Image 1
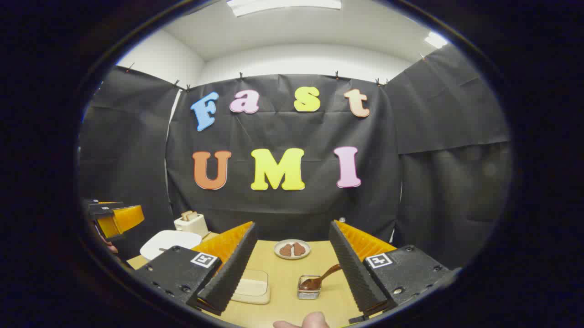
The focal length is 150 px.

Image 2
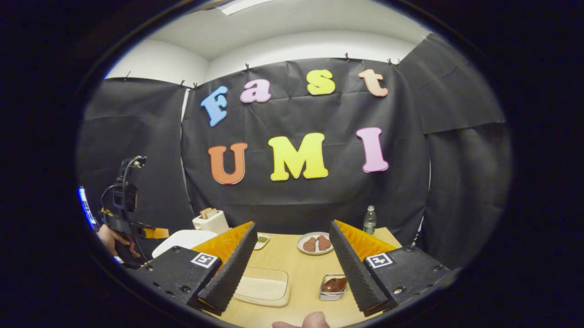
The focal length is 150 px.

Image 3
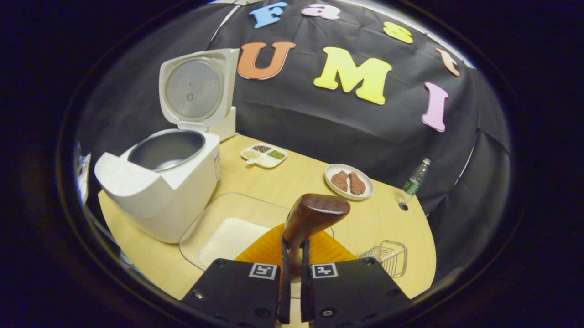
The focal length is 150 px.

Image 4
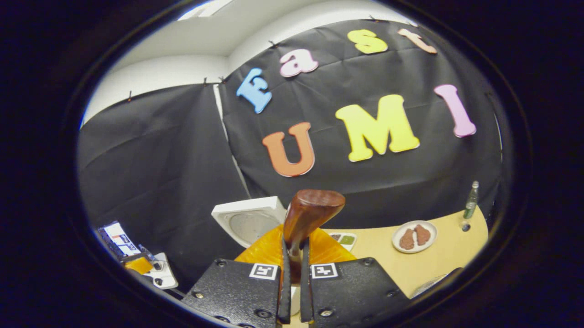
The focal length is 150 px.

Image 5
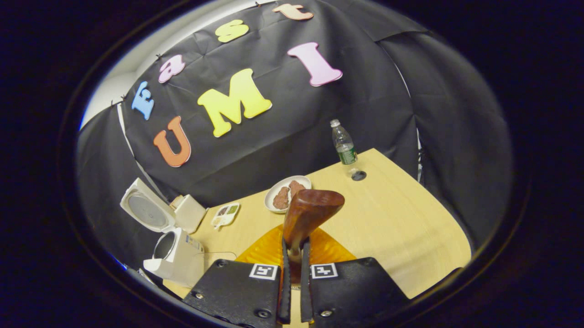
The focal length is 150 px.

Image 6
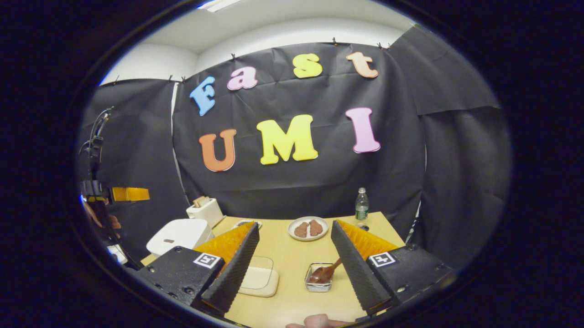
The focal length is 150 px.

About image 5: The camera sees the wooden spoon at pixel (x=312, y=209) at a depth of 7.4 cm.
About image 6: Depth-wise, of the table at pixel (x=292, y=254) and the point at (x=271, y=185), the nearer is the table at pixel (x=292, y=254).
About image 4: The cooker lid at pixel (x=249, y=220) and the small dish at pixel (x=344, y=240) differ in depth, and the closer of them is the cooker lid.
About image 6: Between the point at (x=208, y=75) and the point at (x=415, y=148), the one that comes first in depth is the point at (x=415, y=148).
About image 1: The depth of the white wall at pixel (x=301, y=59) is 120.8 cm.
